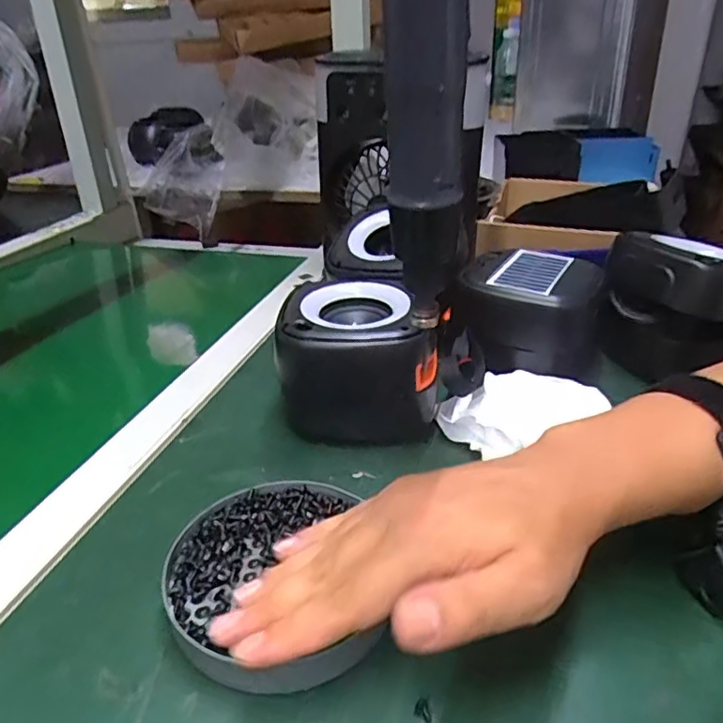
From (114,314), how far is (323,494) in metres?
0.80

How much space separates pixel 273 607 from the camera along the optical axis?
0.26 m

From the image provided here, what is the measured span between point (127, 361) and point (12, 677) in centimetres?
87.9

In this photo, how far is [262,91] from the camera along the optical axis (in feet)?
3.63

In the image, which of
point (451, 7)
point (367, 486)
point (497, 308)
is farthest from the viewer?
point (497, 308)

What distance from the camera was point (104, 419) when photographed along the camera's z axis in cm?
111.4

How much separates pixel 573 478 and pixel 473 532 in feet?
0.21

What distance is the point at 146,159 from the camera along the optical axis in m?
1.20

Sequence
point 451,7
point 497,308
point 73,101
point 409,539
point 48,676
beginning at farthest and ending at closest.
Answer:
point 73,101 → point 497,308 → point 48,676 → point 409,539 → point 451,7

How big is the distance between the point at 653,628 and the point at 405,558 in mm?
139

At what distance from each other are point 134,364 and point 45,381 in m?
0.15

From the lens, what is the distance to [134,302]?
1.04 meters

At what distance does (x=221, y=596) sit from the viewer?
293 millimetres

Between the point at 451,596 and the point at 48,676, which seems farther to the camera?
the point at 48,676

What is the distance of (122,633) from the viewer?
0.29 meters

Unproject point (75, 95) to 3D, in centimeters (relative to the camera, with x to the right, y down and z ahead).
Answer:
(-41.6, -38.7, 87.6)

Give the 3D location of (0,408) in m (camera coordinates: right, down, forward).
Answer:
(-0.612, 0.080, 1.021)

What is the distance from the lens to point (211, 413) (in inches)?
17.74

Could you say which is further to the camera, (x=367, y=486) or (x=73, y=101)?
(x=73, y=101)

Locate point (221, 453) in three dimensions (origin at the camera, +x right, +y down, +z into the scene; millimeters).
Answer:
(-97, 63, 417)

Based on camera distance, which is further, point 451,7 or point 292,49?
point 292,49

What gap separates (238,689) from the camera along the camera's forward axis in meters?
0.26

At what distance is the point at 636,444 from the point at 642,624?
86 mm
